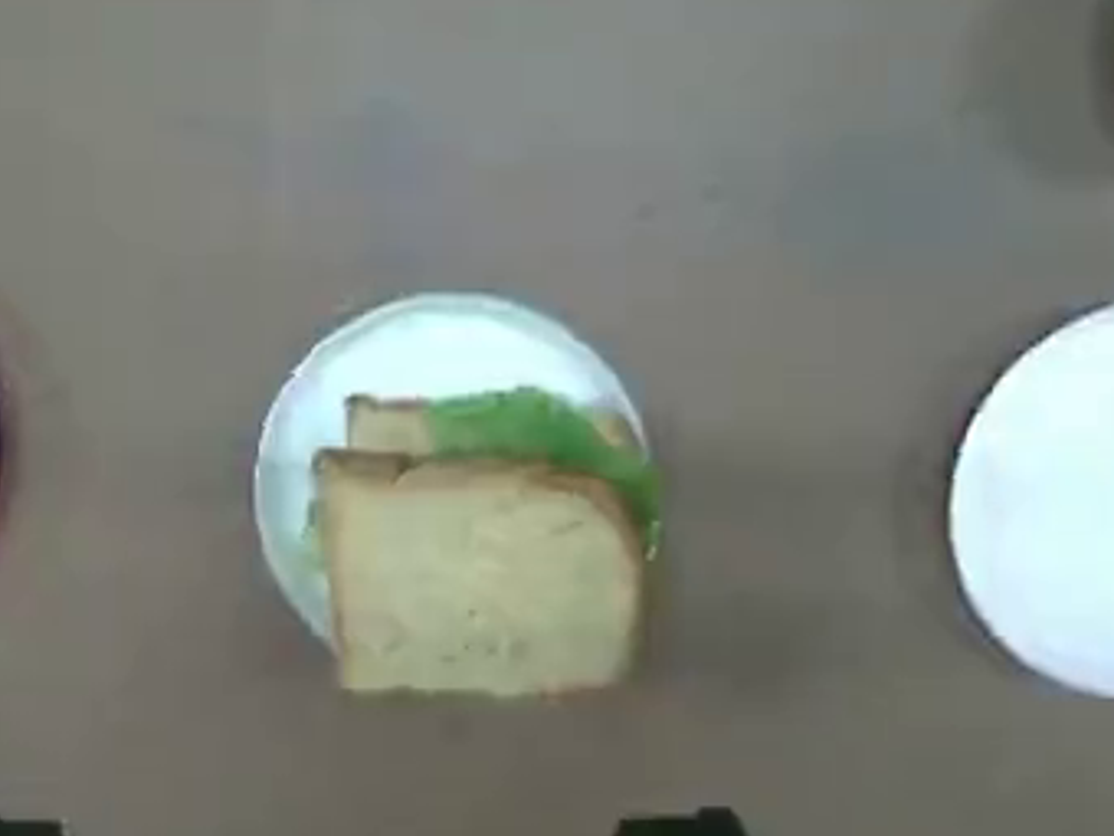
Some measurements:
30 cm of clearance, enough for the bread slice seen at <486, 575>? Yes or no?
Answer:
yes
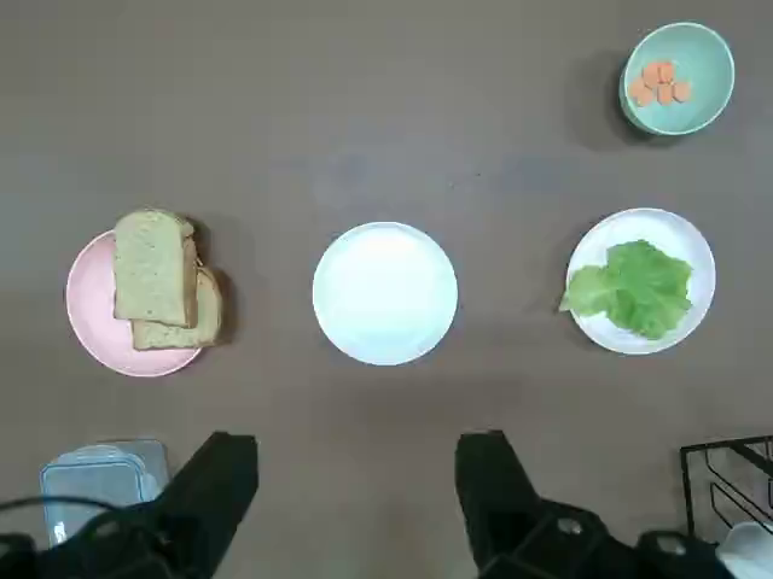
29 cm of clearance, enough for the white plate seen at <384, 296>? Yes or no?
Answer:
yes
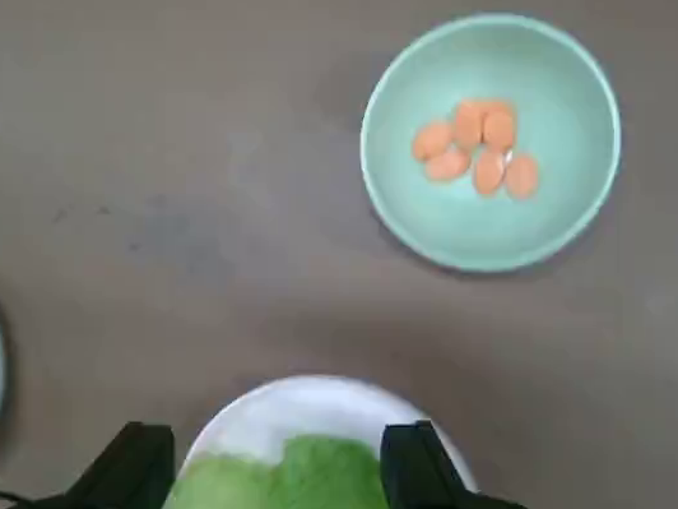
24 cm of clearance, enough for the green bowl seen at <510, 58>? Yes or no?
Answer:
yes
